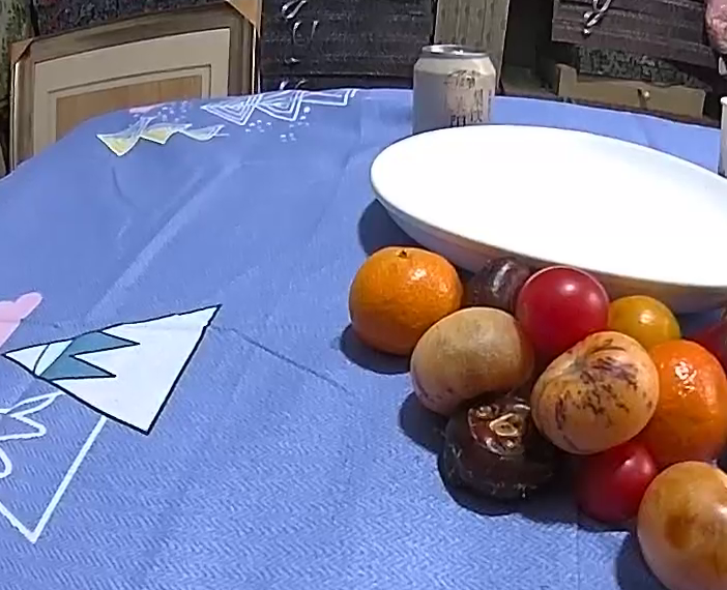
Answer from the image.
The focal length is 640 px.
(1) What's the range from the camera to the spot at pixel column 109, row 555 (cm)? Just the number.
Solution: 17.9
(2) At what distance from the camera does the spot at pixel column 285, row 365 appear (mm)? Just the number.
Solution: 265
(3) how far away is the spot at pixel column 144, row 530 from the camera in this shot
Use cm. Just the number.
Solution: 18.8
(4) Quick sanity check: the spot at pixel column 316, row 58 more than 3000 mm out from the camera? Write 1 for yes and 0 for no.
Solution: 0
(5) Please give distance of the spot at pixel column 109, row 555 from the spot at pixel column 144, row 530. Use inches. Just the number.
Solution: 0.6
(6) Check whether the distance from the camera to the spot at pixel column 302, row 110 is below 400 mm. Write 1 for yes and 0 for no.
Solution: 0
